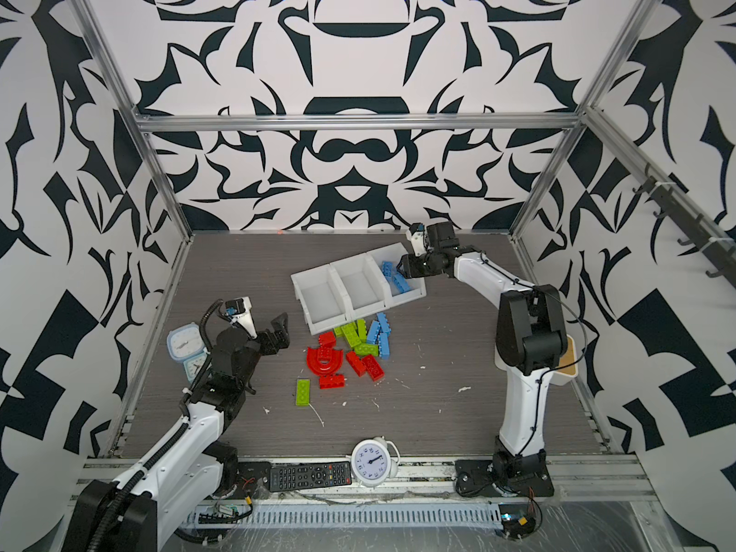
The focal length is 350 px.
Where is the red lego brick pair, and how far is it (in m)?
(368, 364), 0.912 m
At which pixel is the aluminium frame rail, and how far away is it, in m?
(138, 121), 0.939 m
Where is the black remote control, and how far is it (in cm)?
(282, 477), 74.2 cm
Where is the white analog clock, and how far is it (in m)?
(374, 461), 0.757 m
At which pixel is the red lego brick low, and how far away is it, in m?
(336, 380), 0.888 m
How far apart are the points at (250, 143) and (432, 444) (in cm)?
93.3
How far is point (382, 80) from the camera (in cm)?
88.9
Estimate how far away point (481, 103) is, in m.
0.95
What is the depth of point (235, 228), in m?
1.28
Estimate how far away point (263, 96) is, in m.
0.92
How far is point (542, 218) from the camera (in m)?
1.16
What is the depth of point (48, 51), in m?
0.68
